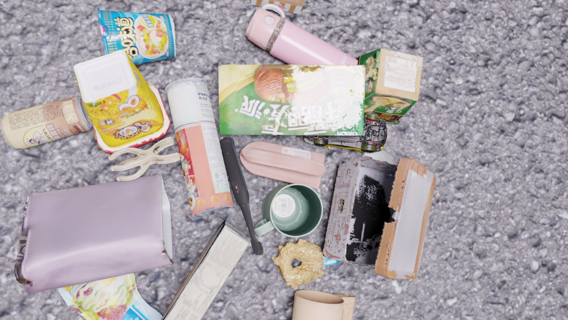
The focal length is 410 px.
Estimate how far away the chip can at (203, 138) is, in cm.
66.0
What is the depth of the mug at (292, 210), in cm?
66.9
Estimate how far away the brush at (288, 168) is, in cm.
69.4
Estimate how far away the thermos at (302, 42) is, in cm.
72.4
